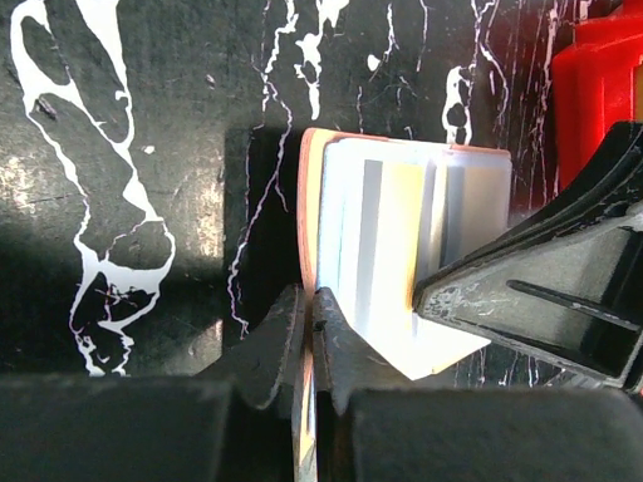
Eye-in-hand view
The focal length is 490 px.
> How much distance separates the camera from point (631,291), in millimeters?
180
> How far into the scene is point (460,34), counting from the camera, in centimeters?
21.3
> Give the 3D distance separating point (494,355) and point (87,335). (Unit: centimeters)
23.7
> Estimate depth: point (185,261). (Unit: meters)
0.135
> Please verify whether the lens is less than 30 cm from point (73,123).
Yes.
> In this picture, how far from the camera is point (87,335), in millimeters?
119
